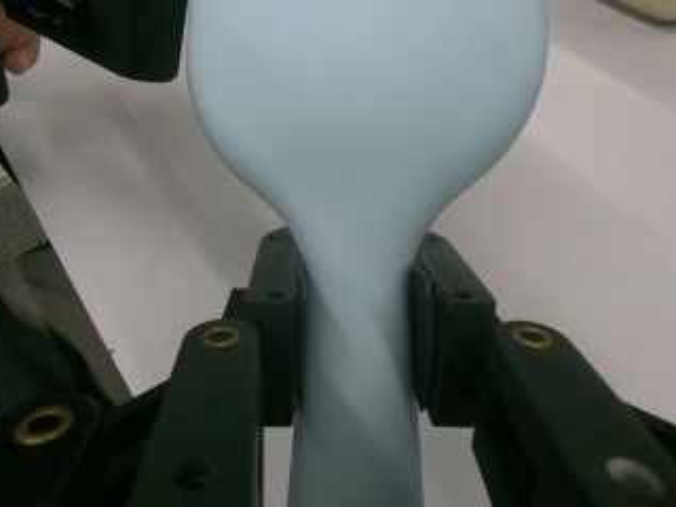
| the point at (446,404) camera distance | 3.0 inches |
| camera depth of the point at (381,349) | 3.4 inches |
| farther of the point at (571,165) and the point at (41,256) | the point at (41,256) |
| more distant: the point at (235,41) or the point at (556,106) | the point at (556,106) |
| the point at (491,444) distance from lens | 2.8 inches |
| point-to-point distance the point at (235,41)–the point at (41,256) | 12.4 inches |
